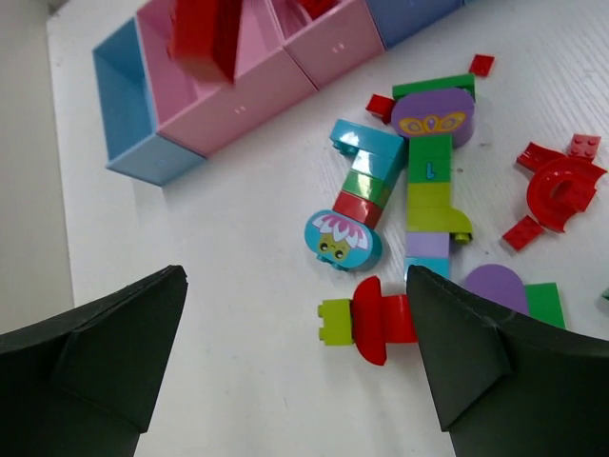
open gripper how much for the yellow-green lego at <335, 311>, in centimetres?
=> 1.9 centimetres
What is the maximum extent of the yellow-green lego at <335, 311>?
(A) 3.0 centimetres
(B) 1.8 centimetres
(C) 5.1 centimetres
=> A
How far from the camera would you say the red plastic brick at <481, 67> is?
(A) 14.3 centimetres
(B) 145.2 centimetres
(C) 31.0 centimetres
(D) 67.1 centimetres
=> C
